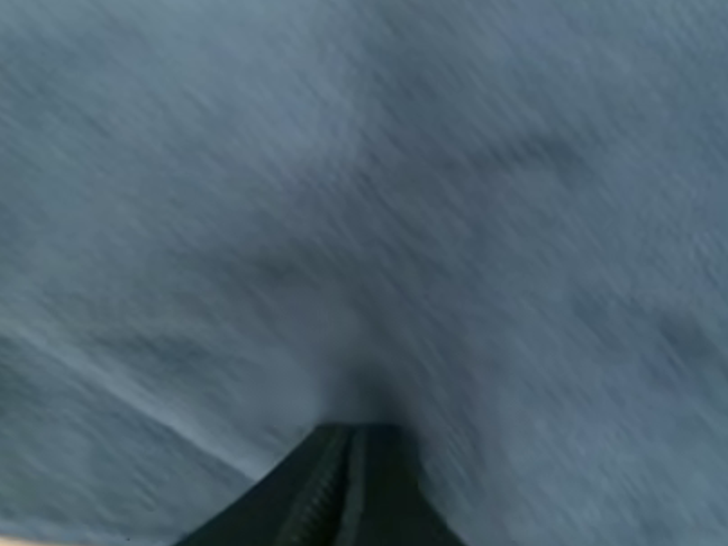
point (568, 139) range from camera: 13 centimeters
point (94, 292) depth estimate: 13 centimeters
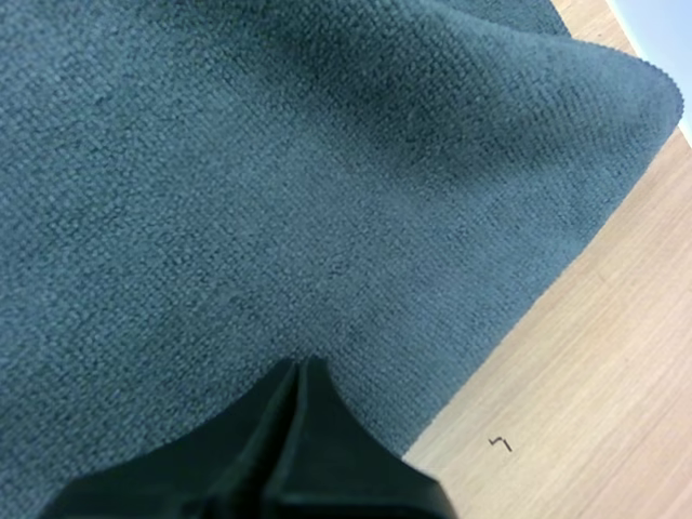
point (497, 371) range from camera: 14 centimeters
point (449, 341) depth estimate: 13 centimeters
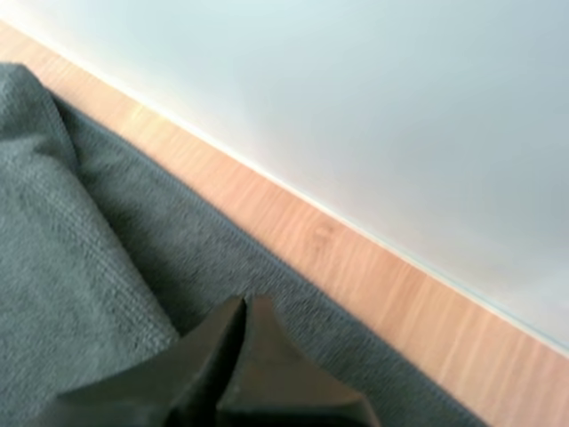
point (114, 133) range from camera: 19 centimeters
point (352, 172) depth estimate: 14 centimeters
